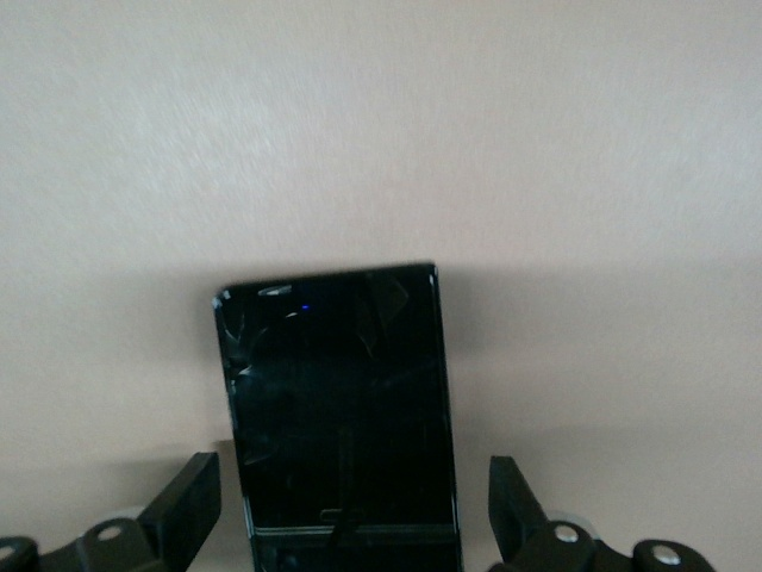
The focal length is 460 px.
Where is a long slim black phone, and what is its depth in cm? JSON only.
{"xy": [341, 406], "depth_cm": 14.3}
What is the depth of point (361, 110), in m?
0.144
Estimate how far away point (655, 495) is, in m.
0.184
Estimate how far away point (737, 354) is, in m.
0.179
